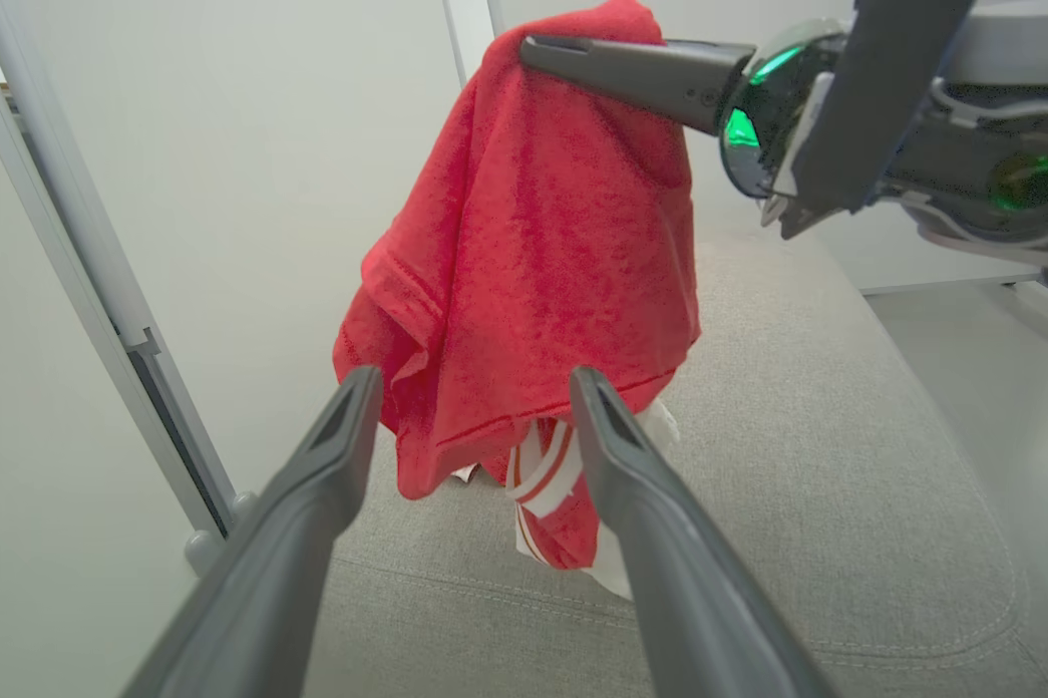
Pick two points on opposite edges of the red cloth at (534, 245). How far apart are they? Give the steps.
Real size ≈ 12.9 cm
Edges: (363, 283), (691, 211)
Apparent size = √((691 − 363)² + (283 − 211)²) = 336 px
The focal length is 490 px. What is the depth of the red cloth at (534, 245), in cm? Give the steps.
Depth = focal length × real size / apparent size = 490 × 12.9 / 336 = 18.8 cm
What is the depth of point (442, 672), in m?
0.333
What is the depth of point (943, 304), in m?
1.217
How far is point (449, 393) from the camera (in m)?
0.193
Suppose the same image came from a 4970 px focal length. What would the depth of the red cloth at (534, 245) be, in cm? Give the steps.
Depth = focal length × real size / apparent size = 4970 × 12.9 / 336 = 190.8 cm
